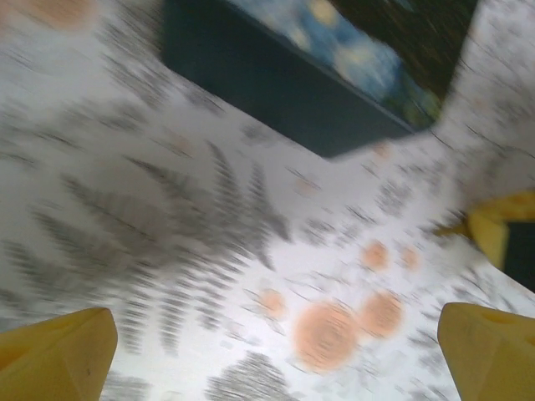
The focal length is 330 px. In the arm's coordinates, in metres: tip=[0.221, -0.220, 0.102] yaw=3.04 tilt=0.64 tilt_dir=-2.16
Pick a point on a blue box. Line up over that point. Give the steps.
Blue box: at (309, 91)
Going straight down, the gripper lands at: (222, 281)
Offset right in the image: about 0.025 m
Offset up in the image: about 0.083 m
Image right, in the arm's axes = (cos(yaw), sin(yaw)) = (cos(3.04), sin(3.04)) = (-0.995, 0.101)
Image up, in the arm's axes = (-sin(yaw), cos(yaw)) = (-0.101, -0.995)
Move = offset right * image right + offset up * image up = 0.025 * (-0.995, 0.101) + 0.083 * (-0.101, -0.995) = (-0.033, -0.080) m
New position = tip + move = (0.221, -0.220) + (-0.033, -0.080) = (0.188, -0.300) m
Distance to move = sqrt((-0.033)^2 + (-0.080)^2) = 0.087 m
Lined up to begin with (within 0.02 m)? 0.087 >= 0.02, so no
